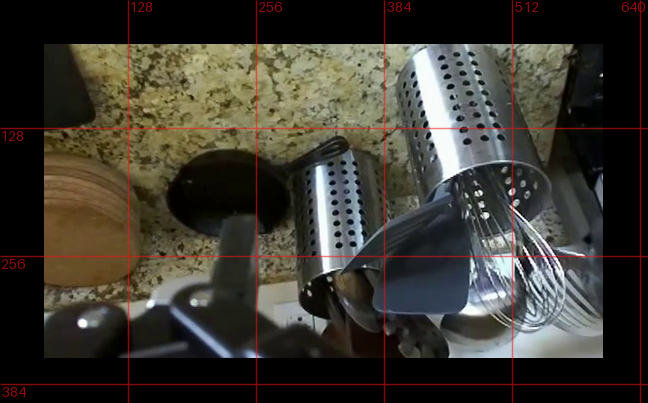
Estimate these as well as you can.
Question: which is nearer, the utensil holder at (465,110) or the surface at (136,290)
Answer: utensil holder at (465,110)

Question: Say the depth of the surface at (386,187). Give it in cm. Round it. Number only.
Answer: 83

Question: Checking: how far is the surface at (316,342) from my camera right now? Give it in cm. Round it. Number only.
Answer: 10

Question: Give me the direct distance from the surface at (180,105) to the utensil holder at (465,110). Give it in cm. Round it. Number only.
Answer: 32

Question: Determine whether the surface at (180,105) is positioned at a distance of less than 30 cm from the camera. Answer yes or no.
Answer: no

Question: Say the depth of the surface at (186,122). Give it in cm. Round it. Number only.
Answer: 71

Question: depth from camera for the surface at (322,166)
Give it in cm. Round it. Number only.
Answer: 74

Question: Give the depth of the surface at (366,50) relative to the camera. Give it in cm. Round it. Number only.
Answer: 65

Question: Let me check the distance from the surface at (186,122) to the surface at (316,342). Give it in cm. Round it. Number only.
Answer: 65

